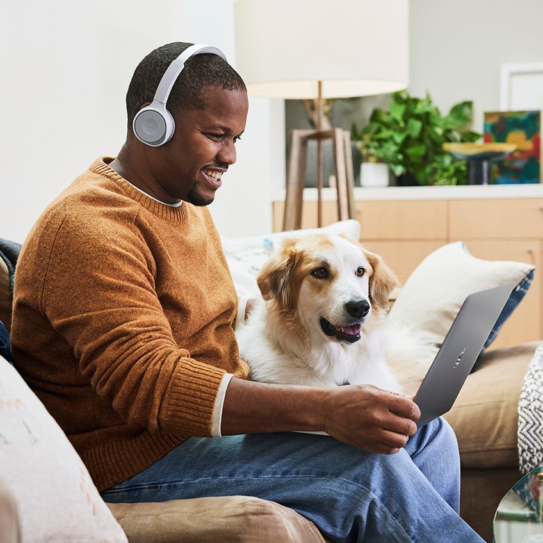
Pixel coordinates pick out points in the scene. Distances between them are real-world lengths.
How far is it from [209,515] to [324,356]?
22.7 inches

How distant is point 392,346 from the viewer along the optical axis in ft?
6.44

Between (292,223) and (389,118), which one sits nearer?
(292,223)

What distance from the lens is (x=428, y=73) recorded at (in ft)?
15.3

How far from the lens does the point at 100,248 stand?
1.03m

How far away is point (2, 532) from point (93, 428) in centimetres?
63

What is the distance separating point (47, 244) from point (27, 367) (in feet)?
0.86

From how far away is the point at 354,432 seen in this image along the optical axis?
3.32 feet

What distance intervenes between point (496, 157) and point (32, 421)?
3.85m

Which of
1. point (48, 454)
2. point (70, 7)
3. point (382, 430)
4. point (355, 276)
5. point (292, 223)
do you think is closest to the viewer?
point (48, 454)

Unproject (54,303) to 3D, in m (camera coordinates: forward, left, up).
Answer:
(1.03, 0.33, -0.05)

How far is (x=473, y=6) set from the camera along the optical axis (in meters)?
4.56

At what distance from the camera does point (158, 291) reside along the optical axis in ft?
3.80

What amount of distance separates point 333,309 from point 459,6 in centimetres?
388

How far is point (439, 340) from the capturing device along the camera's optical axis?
81.4 inches

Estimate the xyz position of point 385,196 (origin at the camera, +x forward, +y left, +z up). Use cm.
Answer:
(415, -70, 46)

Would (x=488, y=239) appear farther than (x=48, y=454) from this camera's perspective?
Yes

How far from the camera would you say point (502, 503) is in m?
1.13

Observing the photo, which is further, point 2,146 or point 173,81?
point 2,146

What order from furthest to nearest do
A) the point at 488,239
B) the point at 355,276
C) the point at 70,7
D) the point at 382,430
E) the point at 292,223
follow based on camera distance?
the point at 488,239 > the point at 292,223 > the point at 70,7 > the point at 355,276 > the point at 382,430

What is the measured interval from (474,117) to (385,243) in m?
1.21

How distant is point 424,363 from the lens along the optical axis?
6.40ft

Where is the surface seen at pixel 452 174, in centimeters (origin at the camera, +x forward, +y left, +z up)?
(440, -118, 63)
